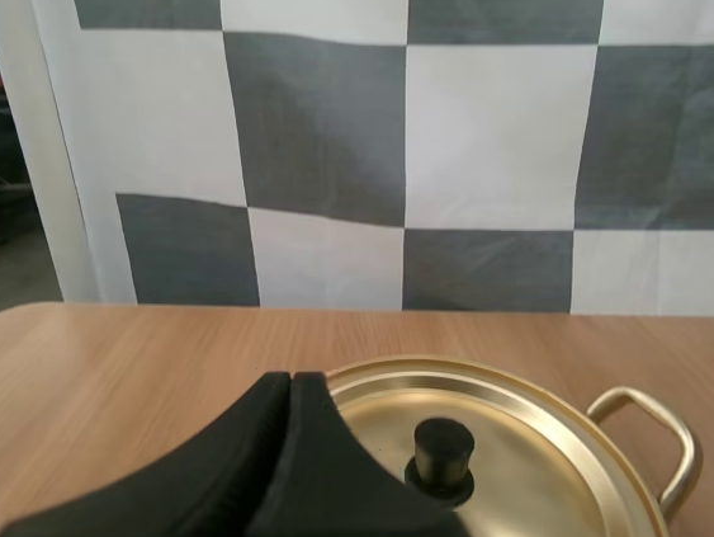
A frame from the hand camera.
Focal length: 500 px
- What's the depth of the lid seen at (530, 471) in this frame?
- 219 mm from the camera.
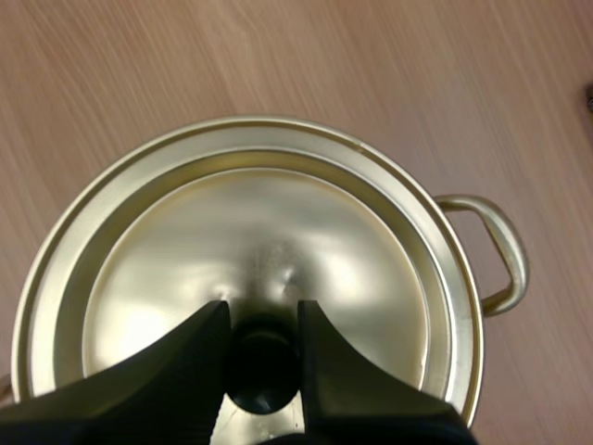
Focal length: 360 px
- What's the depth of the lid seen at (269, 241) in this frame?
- 146 mm from the camera.
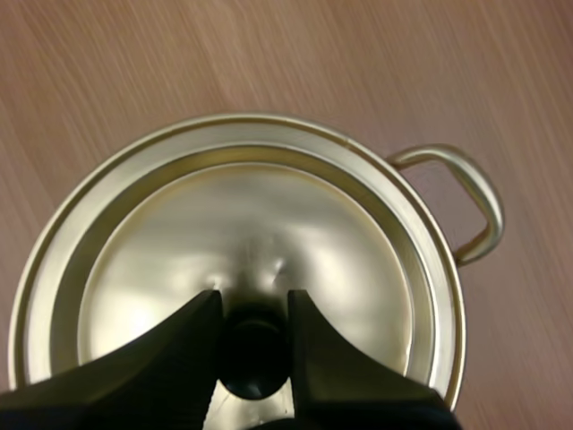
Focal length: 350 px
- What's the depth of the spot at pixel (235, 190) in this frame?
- 143 mm from the camera.
